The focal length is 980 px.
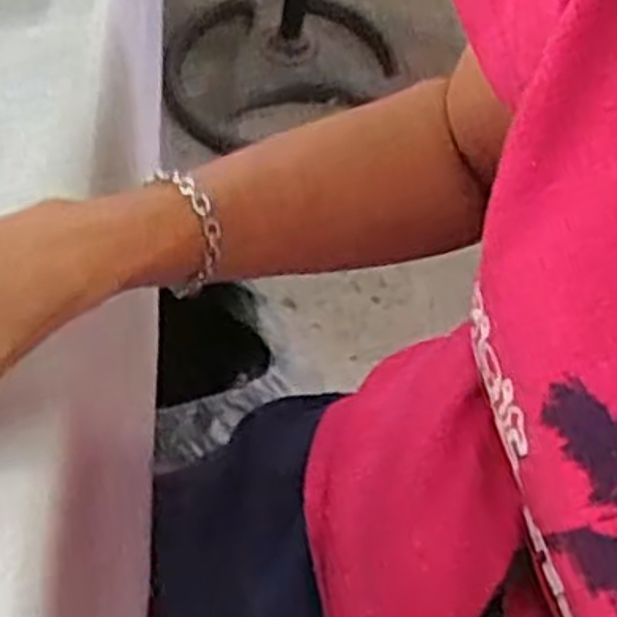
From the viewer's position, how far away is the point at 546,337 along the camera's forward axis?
1.018ft

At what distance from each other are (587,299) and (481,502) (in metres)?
0.142

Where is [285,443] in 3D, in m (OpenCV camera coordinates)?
(-0.014, 0.070, 0.546)

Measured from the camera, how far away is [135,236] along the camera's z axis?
0.329 metres

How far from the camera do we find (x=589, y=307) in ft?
0.966

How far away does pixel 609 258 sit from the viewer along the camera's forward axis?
0.936 feet

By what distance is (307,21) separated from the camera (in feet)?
4.616

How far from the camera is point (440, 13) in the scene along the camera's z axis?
1.502 m

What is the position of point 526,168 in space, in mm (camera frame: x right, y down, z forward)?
(67, -44, 308)

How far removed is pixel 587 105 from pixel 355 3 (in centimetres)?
122.6

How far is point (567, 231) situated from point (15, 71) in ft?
0.912

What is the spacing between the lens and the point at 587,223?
11.41 inches

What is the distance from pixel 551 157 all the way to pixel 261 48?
120.8cm

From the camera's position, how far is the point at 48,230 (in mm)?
320

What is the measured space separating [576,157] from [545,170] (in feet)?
0.050

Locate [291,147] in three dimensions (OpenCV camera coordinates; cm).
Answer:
(-0.7, -6.7, 40.4)

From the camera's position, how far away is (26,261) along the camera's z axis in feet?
1.027
